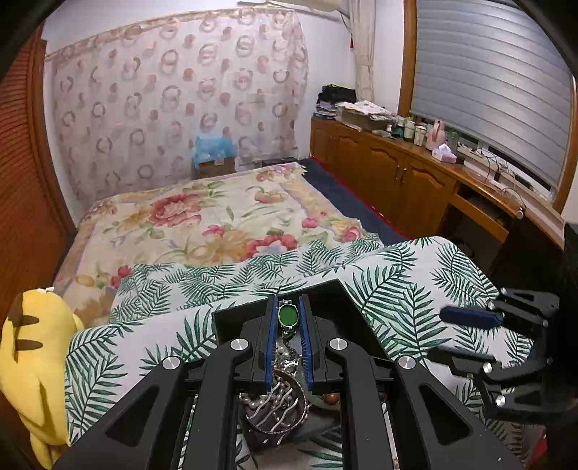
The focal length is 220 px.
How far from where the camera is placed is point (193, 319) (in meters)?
0.231

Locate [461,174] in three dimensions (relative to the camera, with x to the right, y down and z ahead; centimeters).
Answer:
(99.1, -41.1, 94.3)

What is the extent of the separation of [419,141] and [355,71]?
100.1 centimetres

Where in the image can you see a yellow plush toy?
(32,365)

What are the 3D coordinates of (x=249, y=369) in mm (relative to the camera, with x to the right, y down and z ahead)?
(-14, 45, 71)

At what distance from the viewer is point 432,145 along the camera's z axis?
1.187 meters

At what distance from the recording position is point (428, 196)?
1.140 m

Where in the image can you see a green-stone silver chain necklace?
(288, 315)

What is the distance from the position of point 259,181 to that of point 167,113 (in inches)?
43.16

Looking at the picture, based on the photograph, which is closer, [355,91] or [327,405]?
[327,405]

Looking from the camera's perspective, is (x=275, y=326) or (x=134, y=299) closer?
(x=275, y=326)

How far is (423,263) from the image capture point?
0.322 metres

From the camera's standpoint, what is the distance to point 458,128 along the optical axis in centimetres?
110.8

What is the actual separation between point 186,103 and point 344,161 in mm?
1419

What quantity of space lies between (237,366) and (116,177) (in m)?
2.072

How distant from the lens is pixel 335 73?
65.77 inches

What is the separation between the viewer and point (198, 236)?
0.798 m

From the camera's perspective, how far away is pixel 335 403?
0.508 feet

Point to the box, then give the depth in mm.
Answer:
(335, 306), 223 mm

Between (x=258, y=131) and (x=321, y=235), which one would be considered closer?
(x=321, y=235)
